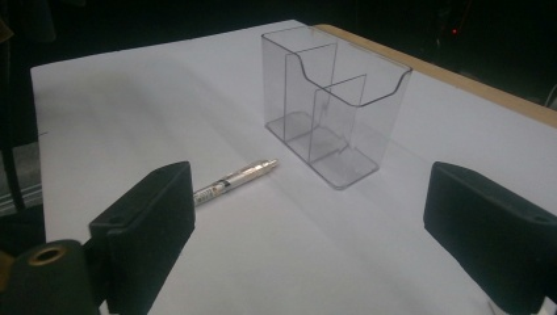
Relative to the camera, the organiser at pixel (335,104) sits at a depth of 8.3 in.
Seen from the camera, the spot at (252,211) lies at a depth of 9.3 in.
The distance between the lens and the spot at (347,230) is 8.8 in.
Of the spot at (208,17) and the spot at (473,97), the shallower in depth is the spot at (473,97).
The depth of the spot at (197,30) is 27.3 in.
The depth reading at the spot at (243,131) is 12.6 in.
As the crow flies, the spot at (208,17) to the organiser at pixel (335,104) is 23.8 in.
